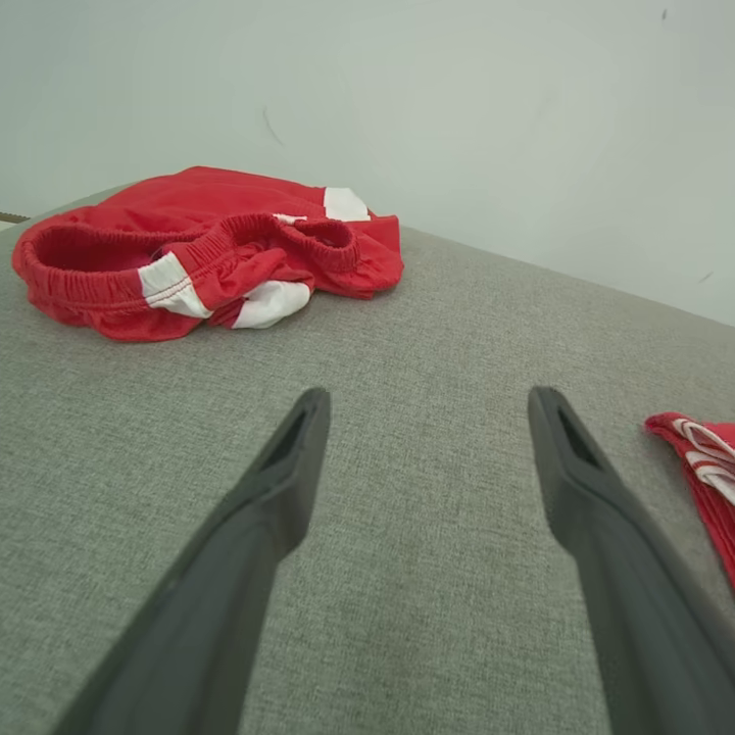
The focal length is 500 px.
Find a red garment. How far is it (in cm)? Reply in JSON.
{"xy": [212, 243], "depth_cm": 23.3}
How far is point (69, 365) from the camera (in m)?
0.21
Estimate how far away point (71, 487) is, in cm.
17.3
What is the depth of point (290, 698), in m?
0.14
